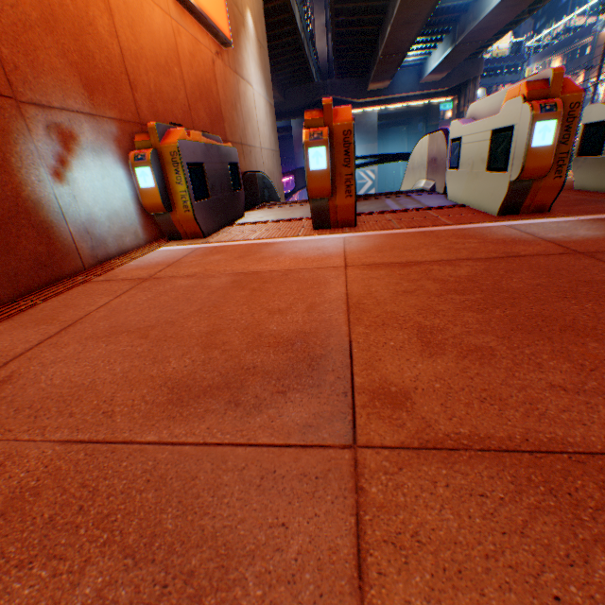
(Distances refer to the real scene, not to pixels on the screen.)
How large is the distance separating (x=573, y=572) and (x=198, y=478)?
2.46 feet

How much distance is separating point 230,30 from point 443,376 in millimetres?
8001

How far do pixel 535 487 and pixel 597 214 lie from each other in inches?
135

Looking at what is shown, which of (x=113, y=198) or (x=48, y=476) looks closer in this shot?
(x=48, y=476)

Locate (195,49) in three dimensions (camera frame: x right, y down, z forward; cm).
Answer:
(-178, -419, 502)

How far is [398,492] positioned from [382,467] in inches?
2.6

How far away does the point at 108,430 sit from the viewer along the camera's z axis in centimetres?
92

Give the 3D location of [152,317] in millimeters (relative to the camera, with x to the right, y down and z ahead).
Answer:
(-826, 81, 1667)

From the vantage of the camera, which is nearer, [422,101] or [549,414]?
[549,414]

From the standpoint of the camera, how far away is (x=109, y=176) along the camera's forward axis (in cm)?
304

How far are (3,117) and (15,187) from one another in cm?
47

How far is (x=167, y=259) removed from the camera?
288cm

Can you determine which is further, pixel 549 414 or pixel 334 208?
pixel 334 208

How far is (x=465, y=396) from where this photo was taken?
0.90m

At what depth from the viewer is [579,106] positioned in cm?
261

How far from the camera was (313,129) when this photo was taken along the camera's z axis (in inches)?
112

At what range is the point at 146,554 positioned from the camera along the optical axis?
1.97 feet

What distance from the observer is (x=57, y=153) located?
8.17ft

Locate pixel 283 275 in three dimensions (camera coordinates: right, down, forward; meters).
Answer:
(-0.13, -0.19, 2.10)

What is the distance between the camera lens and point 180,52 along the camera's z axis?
14.9 ft

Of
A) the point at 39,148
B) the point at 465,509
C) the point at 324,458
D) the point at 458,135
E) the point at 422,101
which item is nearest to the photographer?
the point at 465,509

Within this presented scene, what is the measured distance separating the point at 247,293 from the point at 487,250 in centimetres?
172

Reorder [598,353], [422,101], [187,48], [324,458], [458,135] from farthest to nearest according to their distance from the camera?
[422,101], [187,48], [458,135], [598,353], [324,458]
